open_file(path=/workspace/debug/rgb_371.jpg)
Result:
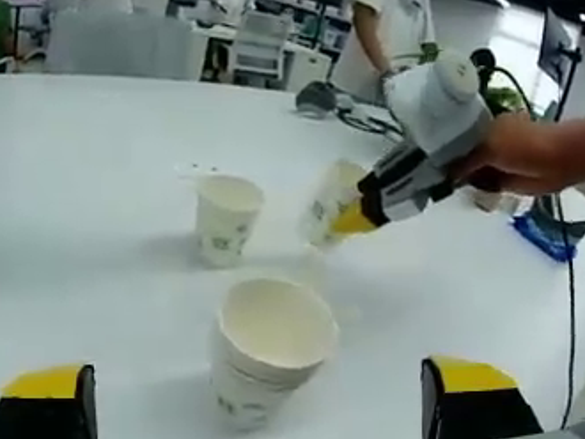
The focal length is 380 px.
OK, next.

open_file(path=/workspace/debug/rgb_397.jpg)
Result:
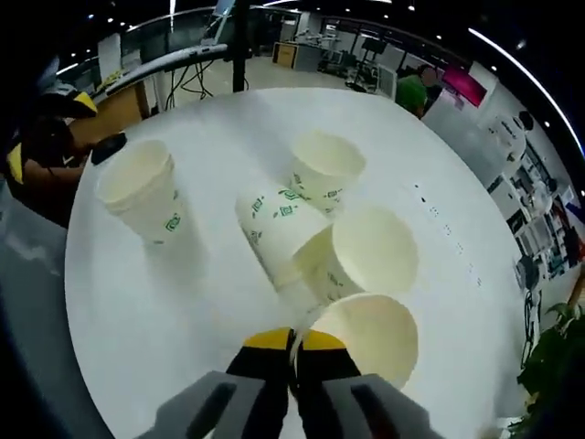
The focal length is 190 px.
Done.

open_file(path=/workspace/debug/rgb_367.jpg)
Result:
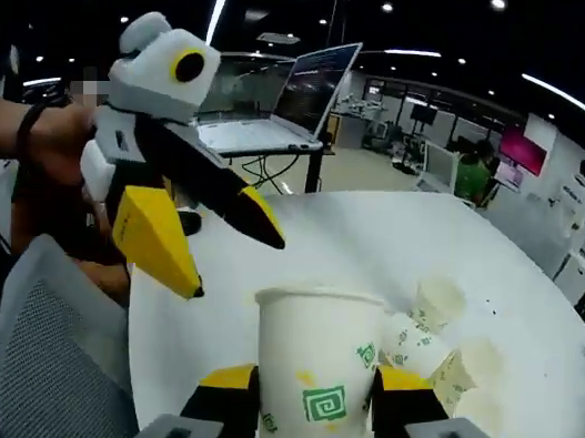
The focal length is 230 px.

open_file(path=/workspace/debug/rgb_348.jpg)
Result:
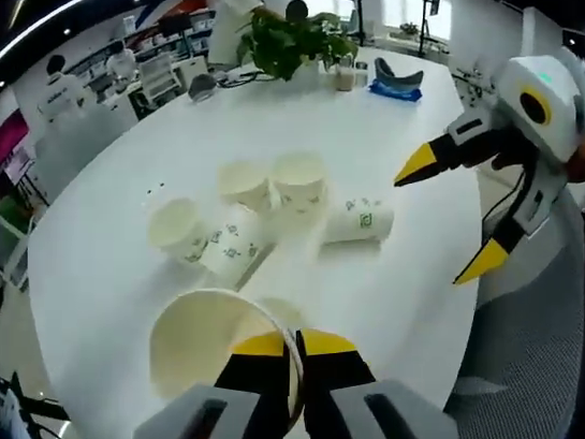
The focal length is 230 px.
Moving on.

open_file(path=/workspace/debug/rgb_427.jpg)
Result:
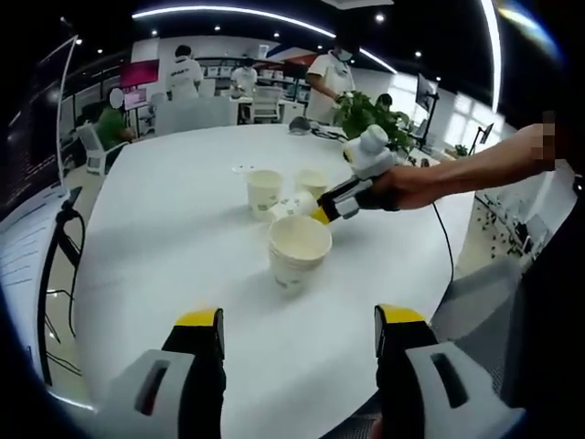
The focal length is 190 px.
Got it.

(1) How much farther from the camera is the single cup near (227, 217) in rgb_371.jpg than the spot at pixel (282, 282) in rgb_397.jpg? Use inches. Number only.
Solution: 8.0
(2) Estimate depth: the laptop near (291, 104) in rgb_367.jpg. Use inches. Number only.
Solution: 22.7
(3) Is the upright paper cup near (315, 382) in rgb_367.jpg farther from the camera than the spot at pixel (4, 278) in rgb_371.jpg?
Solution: no
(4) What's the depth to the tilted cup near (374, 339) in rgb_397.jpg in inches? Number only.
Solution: 4.7
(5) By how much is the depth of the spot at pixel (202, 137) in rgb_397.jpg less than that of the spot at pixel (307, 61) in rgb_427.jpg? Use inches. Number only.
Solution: 157.1
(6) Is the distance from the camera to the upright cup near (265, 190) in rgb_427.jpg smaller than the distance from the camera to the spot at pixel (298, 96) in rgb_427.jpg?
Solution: yes
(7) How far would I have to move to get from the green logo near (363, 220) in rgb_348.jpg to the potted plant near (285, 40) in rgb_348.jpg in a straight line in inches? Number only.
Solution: 22.9
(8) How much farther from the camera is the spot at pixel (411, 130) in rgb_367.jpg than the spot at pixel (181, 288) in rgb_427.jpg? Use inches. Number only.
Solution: 170.1
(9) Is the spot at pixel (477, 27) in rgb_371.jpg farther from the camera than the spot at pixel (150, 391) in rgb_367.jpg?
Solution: yes
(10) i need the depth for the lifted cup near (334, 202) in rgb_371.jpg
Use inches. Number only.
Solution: 14.9
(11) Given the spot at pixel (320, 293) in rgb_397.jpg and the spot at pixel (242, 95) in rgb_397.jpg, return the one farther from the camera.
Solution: spot at pixel (242, 95) in rgb_397.jpg
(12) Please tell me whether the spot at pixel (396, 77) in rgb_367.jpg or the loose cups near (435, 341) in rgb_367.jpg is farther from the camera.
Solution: spot at pixel (396, 77) in rgb_367.jpg
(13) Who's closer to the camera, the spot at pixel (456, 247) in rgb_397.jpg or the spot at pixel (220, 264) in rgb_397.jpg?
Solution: spot at pixel (220, 264) in rgb_397.jpg
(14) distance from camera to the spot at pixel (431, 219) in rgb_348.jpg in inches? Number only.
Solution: 12.2
